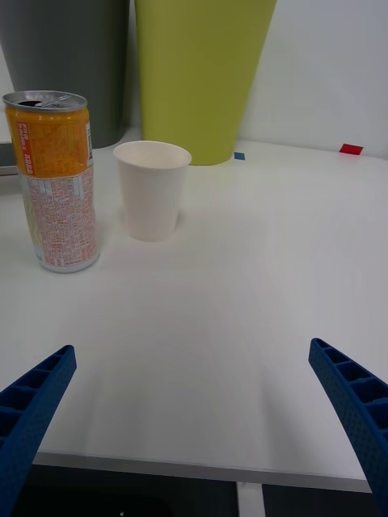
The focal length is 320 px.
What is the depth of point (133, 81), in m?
0.584
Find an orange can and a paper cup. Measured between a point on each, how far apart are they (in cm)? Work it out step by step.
Orange can: at (53, 182), depth ≈ 21.9 cm
Paper cup: at (152, 189), depth ≈ 27.9 cm
Gap in the image plane ≈ 6.2 cm
Depth gap = 27.9 - 21.9 = 6.0 cm
Distance = √(gap in the image plane² + depth gap²) = √(6.2² + 6.0²) = 8.6 cm
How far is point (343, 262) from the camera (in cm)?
33.4
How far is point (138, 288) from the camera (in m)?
0.268
